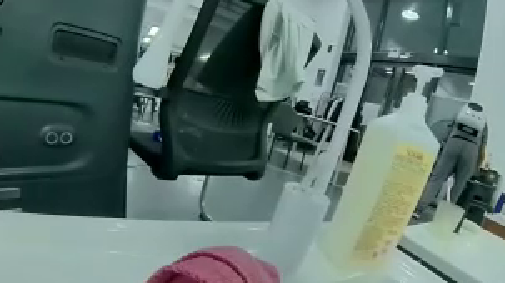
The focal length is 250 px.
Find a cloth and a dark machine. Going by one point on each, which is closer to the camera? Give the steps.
Cloth: at (287, 32), depth ≈ 65.2 cm
Dark machine: at (27, 97), depth ≈ 32.7 cm
Compare the depths: 32.7 < 65.2
Answer: dark machine
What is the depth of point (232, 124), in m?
0.900
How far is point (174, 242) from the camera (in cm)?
29.1
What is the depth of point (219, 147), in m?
0.867
